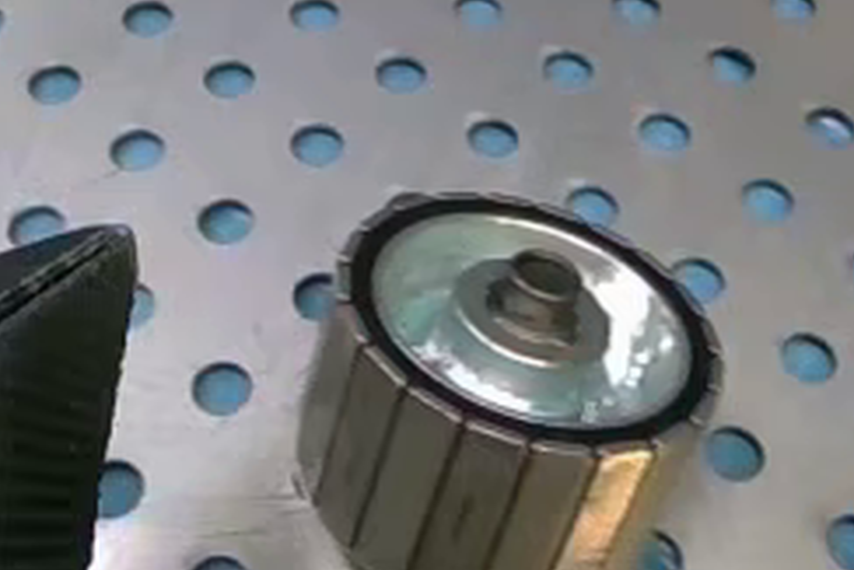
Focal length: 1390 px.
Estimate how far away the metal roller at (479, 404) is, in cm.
12.4
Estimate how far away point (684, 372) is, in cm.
12.2
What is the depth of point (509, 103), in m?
0.173
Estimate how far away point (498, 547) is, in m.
0.119
